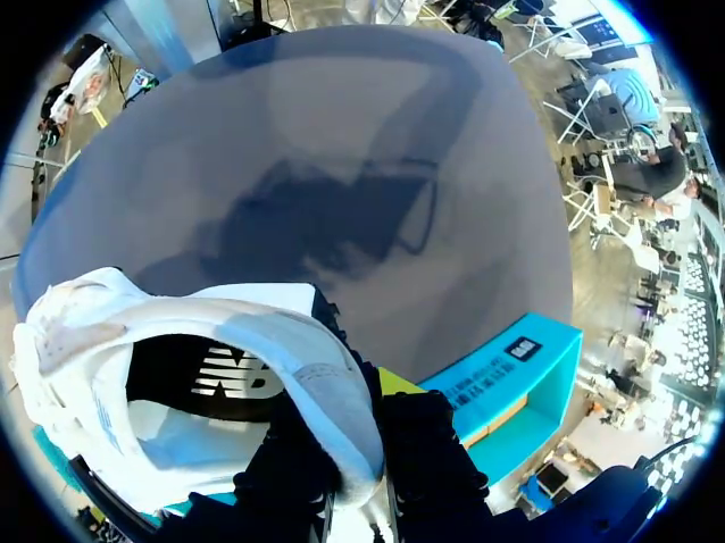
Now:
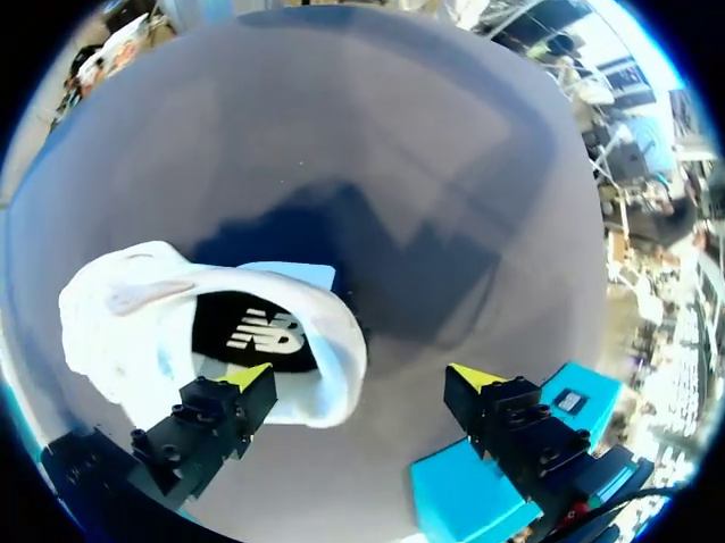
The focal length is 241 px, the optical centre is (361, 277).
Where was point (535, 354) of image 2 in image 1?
[479, 307]
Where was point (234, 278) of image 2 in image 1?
moved
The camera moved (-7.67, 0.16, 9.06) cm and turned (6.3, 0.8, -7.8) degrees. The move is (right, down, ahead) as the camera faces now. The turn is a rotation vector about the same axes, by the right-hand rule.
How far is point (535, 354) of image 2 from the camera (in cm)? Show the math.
Same point in image 1: (479, 307)
Lens distortion: too large to triangulate
Depth by eye ≈ 28.0 cm
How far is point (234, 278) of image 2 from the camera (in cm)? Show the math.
Same point in image 1: it moved, so can't triangulate
Depth by eye ≈ 10.4 cm
